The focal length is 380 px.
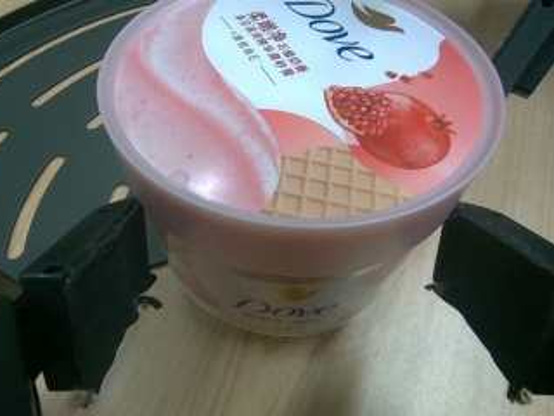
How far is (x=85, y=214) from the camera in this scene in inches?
6.56

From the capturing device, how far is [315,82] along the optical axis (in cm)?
7.9

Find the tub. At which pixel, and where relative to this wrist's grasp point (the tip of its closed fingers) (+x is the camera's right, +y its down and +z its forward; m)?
[298,156], offset (0.000, -0.017, -0.044)

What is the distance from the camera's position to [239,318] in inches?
3.93

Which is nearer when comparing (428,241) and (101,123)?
(428,241)

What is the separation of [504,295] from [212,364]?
0.329 feet

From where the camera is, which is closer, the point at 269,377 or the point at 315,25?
the point at 315,25

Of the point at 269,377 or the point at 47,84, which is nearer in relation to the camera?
the point at 269,377

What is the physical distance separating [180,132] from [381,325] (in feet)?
0.362

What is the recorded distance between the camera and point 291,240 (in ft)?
0.209

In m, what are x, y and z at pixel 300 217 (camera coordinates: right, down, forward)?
(0.004, 0.002, 0.063)

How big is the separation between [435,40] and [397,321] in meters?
0.100

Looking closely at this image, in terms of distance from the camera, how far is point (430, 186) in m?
0.067

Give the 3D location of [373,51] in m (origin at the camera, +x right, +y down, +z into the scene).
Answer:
(0.022, -0.036, 0.086)

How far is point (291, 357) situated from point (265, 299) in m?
0.064

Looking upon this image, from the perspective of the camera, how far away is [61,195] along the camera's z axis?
0.565 ft

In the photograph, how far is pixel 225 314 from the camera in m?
0.102

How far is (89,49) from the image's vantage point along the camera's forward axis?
0.749 feet
